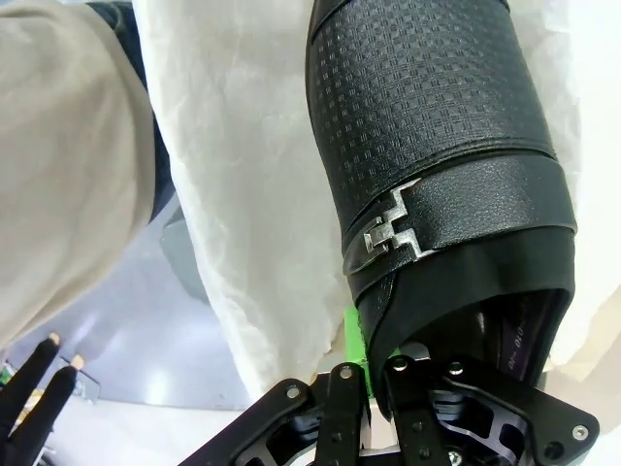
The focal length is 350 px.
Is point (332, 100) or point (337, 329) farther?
point (337, 329)

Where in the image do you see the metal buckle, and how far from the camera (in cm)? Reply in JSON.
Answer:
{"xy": [389, 230], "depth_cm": 10.5}

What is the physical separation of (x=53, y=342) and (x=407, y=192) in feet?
7.748

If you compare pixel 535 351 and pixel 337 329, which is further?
pixel 337 329

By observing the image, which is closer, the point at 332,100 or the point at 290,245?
the point at 332,100

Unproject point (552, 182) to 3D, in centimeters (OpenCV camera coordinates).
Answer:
(7.4, -1.7, 9.0)

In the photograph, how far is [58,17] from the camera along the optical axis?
0.224 m

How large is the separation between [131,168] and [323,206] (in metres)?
0.193

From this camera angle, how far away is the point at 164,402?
1.827 metres

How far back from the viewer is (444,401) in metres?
0.097

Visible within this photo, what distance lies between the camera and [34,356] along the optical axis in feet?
4.997

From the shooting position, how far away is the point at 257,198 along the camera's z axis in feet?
0.777

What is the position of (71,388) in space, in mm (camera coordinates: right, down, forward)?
(-1439, 898, 1624)

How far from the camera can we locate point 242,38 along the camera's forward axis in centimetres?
23.4

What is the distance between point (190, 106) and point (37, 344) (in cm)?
252.2

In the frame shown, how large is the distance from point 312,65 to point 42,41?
266 millimetres

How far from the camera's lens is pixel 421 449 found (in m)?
0.072

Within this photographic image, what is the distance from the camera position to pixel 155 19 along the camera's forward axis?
14.1 centimetres
